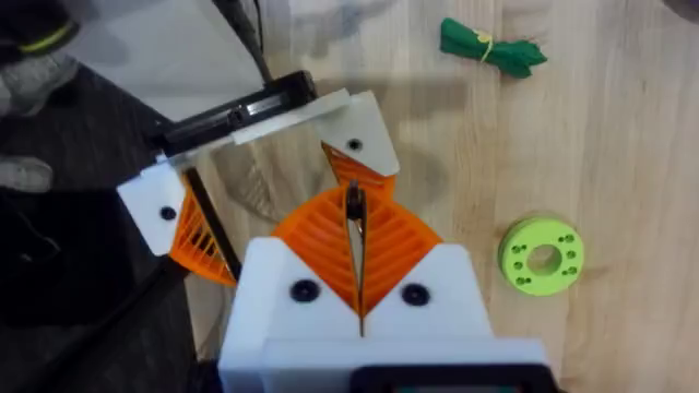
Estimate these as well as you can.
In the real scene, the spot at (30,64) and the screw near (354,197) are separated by 1.369 m, point to point.
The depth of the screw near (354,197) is 0.193 m.
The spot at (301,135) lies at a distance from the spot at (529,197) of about 0.255 m.
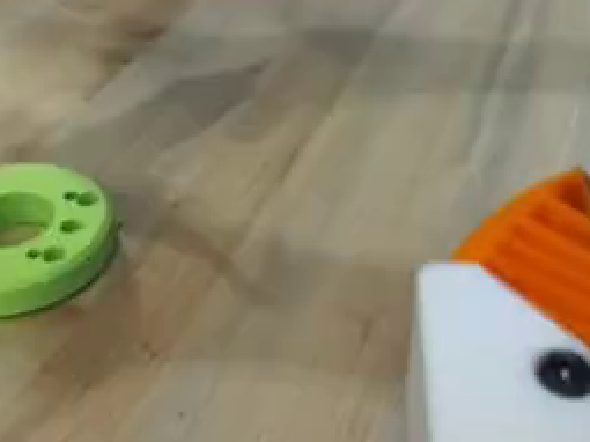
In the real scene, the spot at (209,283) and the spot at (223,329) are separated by 0.029 m, point to point.
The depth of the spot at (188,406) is 0.345 m.
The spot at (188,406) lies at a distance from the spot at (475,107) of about 0.266 m.
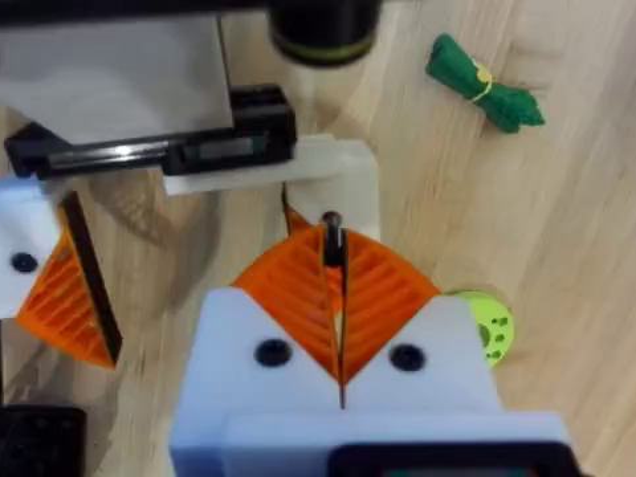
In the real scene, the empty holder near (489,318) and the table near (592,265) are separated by 0.119 m, point to point.
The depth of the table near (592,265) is 0.462 m.
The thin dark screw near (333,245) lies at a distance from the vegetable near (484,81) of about 0.231 m.
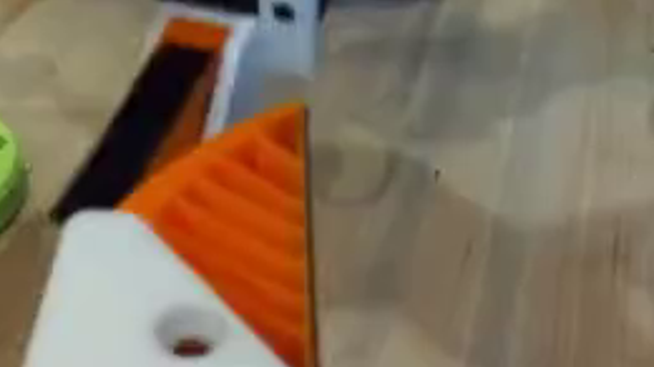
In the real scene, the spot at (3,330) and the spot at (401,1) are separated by 0.313 m, point to point.
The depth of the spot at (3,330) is 0.348 m.
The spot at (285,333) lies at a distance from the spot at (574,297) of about 0.263 m.
